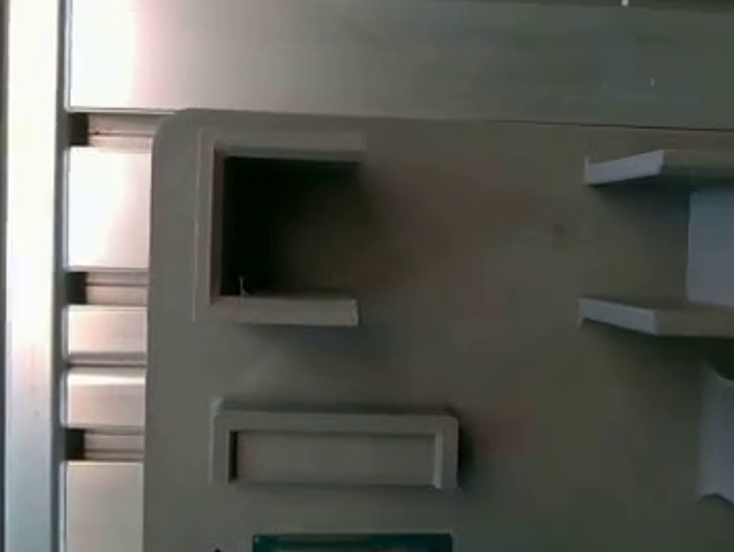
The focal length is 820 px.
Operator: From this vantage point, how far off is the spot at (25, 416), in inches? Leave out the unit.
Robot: 8.0
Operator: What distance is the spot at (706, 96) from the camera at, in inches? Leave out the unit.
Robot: 8.6
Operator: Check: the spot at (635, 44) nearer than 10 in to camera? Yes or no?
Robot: Yes
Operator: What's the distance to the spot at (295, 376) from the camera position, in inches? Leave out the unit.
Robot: 8.0
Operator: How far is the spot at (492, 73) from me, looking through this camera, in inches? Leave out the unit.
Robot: 8.3
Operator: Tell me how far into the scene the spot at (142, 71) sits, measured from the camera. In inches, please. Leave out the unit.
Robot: 7.9
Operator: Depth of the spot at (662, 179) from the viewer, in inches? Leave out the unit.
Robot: 7.4
